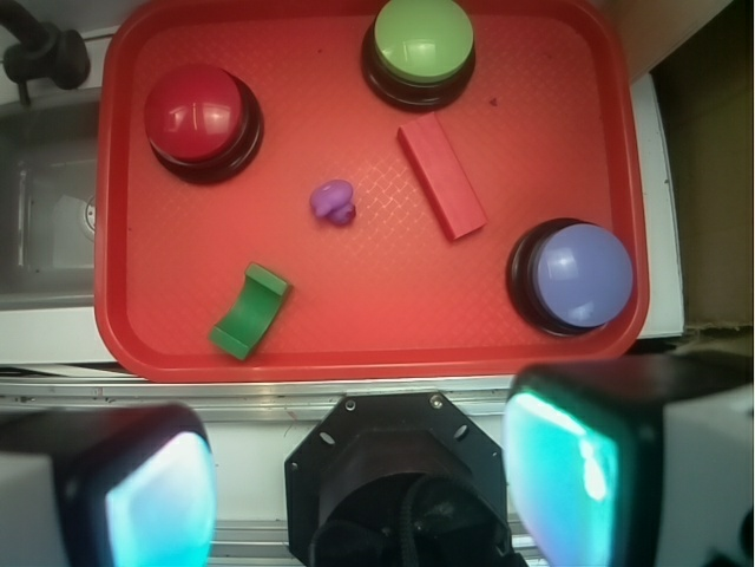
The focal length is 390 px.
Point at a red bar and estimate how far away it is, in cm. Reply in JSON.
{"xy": [439, 176], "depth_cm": 28.1}
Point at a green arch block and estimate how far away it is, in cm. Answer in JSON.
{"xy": [250, 310], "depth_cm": 26.8}
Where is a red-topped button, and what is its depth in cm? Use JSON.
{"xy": [202, 118], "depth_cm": 26.3}
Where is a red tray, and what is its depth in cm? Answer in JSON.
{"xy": [355, 343], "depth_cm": 29.0}
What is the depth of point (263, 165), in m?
0.293
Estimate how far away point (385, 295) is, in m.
0.291
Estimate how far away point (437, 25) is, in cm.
26.3
